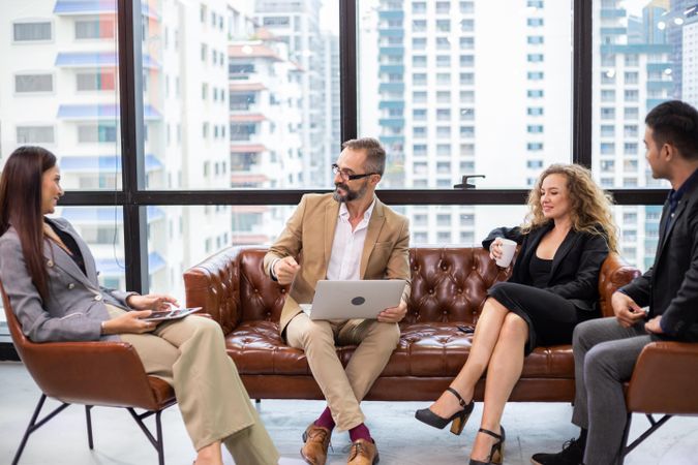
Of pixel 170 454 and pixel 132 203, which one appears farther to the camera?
pixel 132 203

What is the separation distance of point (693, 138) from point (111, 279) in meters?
3.53

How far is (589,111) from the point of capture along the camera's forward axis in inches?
213

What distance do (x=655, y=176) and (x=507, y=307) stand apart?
858 millimetres

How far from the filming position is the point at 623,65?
5410mm

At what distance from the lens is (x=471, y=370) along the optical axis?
416cm

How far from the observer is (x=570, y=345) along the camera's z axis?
14.2 ft

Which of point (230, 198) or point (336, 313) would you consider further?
point (230, 198)

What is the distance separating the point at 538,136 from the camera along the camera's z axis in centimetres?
549

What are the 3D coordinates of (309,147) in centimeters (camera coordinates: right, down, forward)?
(-23, -50, 562)

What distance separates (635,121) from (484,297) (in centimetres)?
141

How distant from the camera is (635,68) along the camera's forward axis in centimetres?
541

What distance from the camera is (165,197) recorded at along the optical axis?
18.5 feet

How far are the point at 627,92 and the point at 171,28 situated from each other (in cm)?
266

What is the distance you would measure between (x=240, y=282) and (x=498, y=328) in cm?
149

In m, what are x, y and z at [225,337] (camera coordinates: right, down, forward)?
(-0.58, 0.50, 4.58)

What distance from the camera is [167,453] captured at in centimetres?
433

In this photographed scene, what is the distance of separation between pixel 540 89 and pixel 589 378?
7.05ft

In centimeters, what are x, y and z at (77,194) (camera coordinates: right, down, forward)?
(-162, -22, 574)

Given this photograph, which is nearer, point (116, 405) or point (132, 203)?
point (116, 405)

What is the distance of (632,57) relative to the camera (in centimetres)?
540
